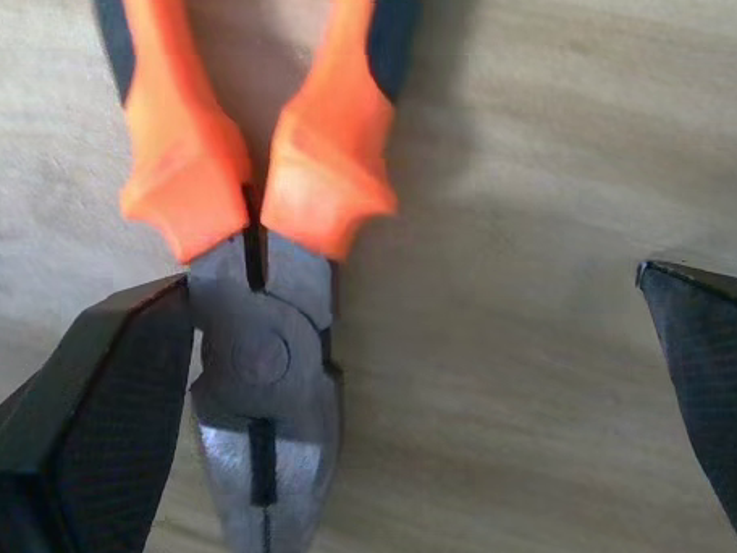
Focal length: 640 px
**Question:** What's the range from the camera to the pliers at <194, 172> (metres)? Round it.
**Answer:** approximately 0.09 m

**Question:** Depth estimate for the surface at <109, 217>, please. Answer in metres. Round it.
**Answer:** approximately 0.11 m

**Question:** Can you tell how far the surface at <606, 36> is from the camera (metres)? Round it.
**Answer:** approximately 0.10 m

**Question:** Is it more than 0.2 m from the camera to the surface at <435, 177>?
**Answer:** no

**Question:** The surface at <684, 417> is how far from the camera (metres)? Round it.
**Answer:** approximately 0.09 m

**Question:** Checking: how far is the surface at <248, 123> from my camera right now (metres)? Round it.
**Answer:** approximately 0.10 m

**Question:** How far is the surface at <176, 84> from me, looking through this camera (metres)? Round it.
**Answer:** approximately 0.09 m

